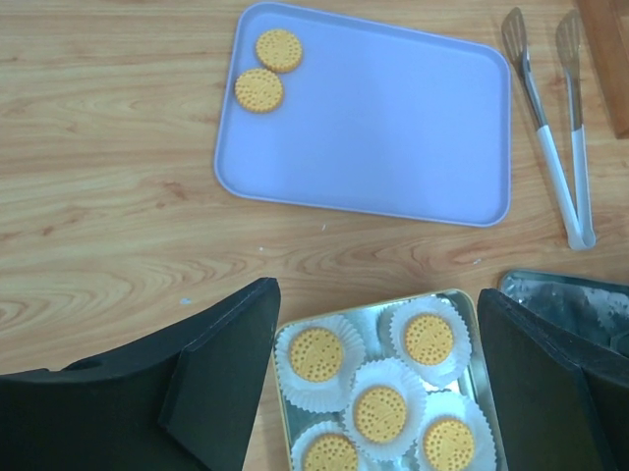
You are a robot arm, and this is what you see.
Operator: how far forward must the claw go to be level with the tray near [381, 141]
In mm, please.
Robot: Roughly 291 mm ahead of the tips.
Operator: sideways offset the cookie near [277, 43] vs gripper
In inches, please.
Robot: My estimate is 4.5 in left.
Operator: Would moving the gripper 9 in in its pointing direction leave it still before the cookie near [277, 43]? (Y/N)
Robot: Y
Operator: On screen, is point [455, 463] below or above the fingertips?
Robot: In the frame, point [455, 463] is below the fingertips.
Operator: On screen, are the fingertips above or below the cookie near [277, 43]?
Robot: In the picture, the fingertips are below the cookie near [277, 43].
